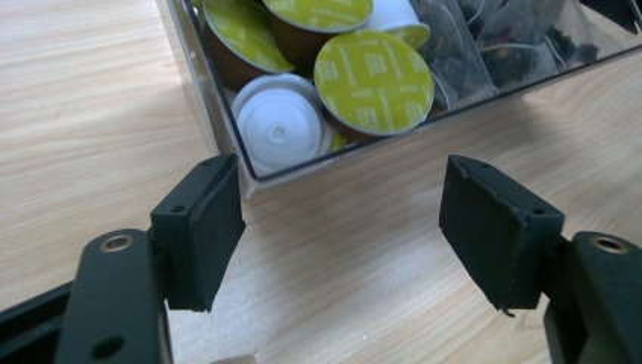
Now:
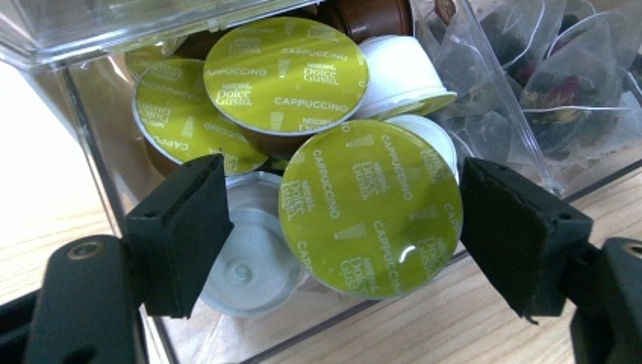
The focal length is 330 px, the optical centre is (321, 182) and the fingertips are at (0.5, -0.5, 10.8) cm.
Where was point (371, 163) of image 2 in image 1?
[376, 55]
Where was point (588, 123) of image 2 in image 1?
[517, 62]
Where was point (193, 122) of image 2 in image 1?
[244, 31]
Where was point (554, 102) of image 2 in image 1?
[495, 43]
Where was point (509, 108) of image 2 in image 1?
[467, 46]
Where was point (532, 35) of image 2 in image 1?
[481, 5]
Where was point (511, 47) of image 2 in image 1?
[467, 12]
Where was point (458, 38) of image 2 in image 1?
[431, 0]
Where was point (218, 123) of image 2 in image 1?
[261, 36]
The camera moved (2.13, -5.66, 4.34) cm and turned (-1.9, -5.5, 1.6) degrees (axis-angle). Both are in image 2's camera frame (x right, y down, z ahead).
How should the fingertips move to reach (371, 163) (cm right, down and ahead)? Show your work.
Match in image 1: (376, 55)
Lens distortion: small
Without the rotation = (376, 55) rotated by (1.9, 5.5, -1.6) degrees = (406, 37)
Parallax in y = 37 - 163 = -126 px
Pixels from centre = 37 - 182 = -145 px
Depth = (focal length · move down - pixels from centre · move ahead) / parallax = (330 · (-5.66) - (-145) · 4.34) / (-126) = (-1867.8 - (-629.3)) / (-126) = -1238.5 / (-126) = 9.8 cm
Right of the camera = (x - centre x) · depth / focal length = (371 - 321) · 9.8 / 330 = 1.5 cm
Down from the camera = (y - centre y) · depth / focal length = (163 - 182) · 9.8 / 330 = -0.6 cm
Offset = (right, down, depth) - fingertips = (1.5, -0.6, 9.8) - (0.5, -0.5, 10.8) = (1.0, -0.1, -1.0) cm
Is that point where the fingertips would close? yes
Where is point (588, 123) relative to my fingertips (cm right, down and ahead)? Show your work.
Match in image 1: (517, 62)
Lens distortion: small
Without the rotation = (517, 62) rotated by (1.9, 5.5, -1.6) degrees = (562, 35)
Parallax in y = 35 - 123 = -88 px
Pixels from centre = 35 - 182 = -147 px
Depth = (focal length · move down - pixels from centre · move ahead) / parallax = (330 · (-5.66) - (-147) · 4.34) / (-88) = (-1867.8 - (-637.98)) / (-88) = -1229.82 / (-88) = 14.0 cm
Right of the camera ≈ 11.5 cm
Down from the camera ≈ -2.5 cm
Offset = (right, down, depth) - fingertips = (11.5, -2.5, 14.0) - (0.5, -0.5, 10.8) = (11.0, -2.0, 3.2) cm
Is that point where the fingertips would close? no
